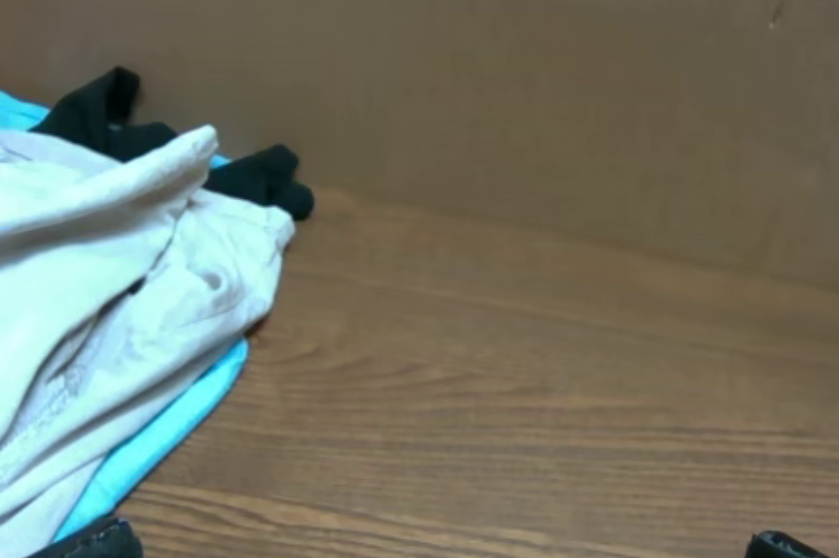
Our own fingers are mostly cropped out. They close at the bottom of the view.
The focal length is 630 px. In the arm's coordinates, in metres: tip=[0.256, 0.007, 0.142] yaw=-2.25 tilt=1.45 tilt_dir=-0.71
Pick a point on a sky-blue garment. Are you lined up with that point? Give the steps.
Sky-blue garment: at (163, 429)
Going straight down, the gripper lands: below the image
Gap right in the image ~ -0.104 m
Gap up in the image ~ 0.162 m
Image right, in the arm's axes = (cos(yaw), sin(yaw)) = (cos(-2.25), sin(-2.25)) = (-0.628, -0.778)
Image up, in the arm's axes = (-sin(yaw), cos(yaw)) = (0.778, -0.628)
Move = gap right * image right + gap up * image up = -0.104 * (-0.628, -0.778) + 0.162 * (0.778, -0.628) = (0.191, -0.021) m
Target = tip + move = (0.256, 0.007) + (0.191, -0.021) = (0.447, -0.014) m
Length of the move = sqrt(0.191**2 + (-0.021)**2) = 0.192 m
Lined up (within 0.02 m)? 0.192 >= 0.02, so no
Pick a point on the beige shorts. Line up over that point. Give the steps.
Beige shorts: at (0, 312)
Going straight down, the gripper lands: below the image
Gap right in the image ~ -0.176 m
Gap up in the image ~ 0.172 m
Image right, in the arm's axes = (cos(yaw), sin(yaw)) = (cos(-2.25), sin(-2.25)) = (-0.628, -0.778)
Image up, in the arm's axes = (-sin(yaw), cos(yaw)) = (0.778, -0.628)
Move = gap right * image right + gap up * image up = -0.176 * (-0.628, -0.778) + 0.172 * (0.778, -0.628) = (0.244, 0.029) m
Target = tip + move = (0.256, 0.007) + (0.244, 0.029) = (0.500, 0.036) m
Length of the move = sqrt(0.244**2 + 0.029**2) = 0.246 m
Lined up already (within 0.02 m)? 0.246 >= 0.02, so no
